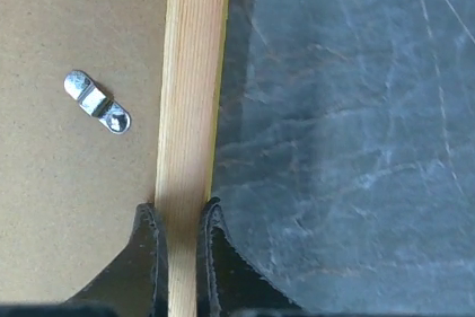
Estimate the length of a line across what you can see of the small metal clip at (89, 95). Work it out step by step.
Actual size ≈ 2.5 cm
Opposite edges: (67, 75), (126, 130)
Size in the image = √((126 - 67)² + (130 - 75)²) = 81 px
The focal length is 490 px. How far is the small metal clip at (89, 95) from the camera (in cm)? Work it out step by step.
Depth = focal length × actual size / size in the image = 490 × 2.5 / 81 = 15.1 cm
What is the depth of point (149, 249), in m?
0.104
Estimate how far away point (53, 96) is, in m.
0.155
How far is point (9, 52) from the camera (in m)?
0.153
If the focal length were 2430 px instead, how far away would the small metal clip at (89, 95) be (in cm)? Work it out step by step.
Depth = focal length × actual size / size in the image = 2430 × 2.5 / 81 = 75.0 cm
